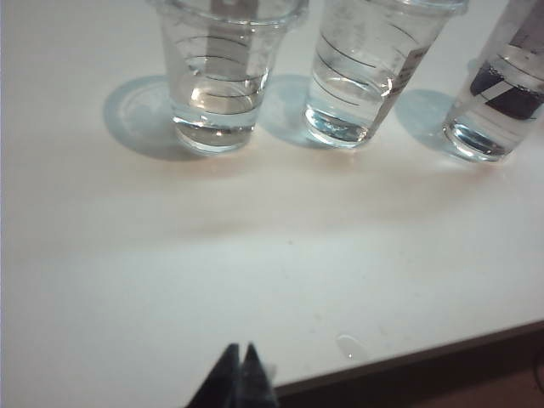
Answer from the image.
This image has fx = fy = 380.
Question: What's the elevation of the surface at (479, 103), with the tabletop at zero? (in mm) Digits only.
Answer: 47

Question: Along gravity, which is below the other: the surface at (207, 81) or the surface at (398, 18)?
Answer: surface at (207, 81)

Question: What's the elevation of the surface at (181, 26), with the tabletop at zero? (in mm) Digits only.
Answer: 93

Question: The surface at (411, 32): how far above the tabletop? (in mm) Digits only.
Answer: 103

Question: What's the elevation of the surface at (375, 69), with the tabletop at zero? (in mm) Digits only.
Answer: 74

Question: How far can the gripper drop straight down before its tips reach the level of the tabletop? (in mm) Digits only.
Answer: 102

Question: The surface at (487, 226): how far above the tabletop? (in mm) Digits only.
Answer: 0

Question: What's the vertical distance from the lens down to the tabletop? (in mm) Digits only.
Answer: 199

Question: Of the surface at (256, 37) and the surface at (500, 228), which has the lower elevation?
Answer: surface at (500, 228)

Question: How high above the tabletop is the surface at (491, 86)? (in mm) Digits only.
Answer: 64

